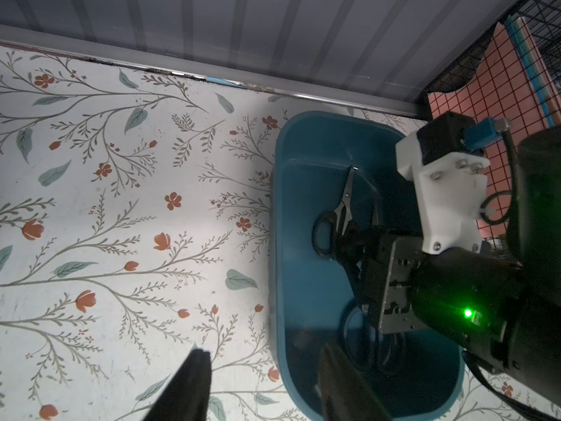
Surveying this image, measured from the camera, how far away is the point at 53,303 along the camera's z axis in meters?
0.192

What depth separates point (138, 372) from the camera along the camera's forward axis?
197mm

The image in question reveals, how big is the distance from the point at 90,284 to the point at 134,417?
10.5 centimetres

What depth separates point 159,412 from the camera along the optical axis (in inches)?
2.42

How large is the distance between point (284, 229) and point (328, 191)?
0.072 m

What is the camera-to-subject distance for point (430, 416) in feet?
0.661

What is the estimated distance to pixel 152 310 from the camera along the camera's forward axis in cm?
21.3

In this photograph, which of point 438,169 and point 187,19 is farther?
point 187,19

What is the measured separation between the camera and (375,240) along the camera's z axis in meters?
0.191

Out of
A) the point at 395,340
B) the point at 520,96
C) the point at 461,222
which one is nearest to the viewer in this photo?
the point at 461,222

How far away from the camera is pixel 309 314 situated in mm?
251

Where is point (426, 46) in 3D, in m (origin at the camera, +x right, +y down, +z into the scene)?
(0.183, -0.194, 0.342)

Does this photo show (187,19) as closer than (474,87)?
Yes

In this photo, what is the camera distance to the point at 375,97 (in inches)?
15.79

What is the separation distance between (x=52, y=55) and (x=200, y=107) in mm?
156

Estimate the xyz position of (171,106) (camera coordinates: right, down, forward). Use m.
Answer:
(-0.120, -0.107, 0.277)

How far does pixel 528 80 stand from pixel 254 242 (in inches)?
12.68

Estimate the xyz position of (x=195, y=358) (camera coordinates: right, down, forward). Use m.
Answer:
(-0.029, 0.047, 0.084)

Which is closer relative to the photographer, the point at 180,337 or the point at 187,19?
the point at 180,337

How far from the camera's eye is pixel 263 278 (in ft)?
0.827

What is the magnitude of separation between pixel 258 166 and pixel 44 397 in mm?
258

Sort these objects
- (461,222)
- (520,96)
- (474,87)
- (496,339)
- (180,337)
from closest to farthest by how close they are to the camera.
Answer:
1. (496,339)
2. (461,222)
3. (180,337)
4. (520,96)
5. (474,87)

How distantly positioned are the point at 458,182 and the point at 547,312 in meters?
0.088
